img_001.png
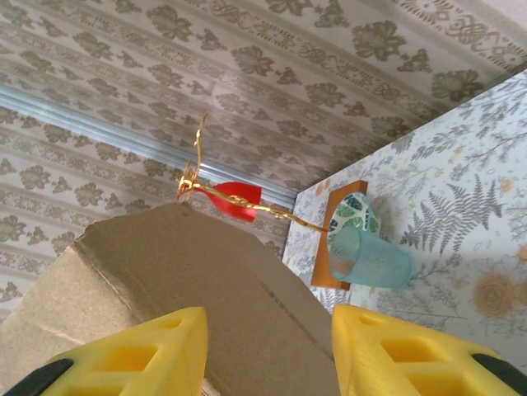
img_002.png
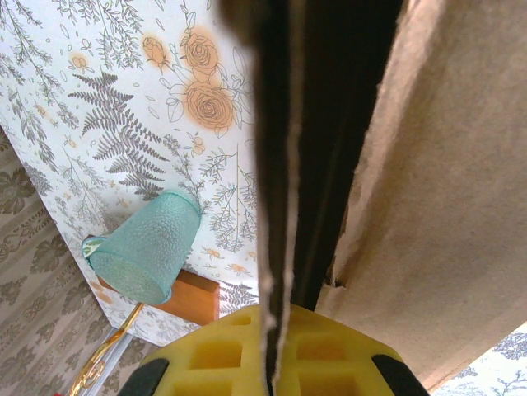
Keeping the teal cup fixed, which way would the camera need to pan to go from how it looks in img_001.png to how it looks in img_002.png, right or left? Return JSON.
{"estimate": "right"}
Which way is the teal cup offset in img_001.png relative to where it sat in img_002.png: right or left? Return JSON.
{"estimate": "right"}
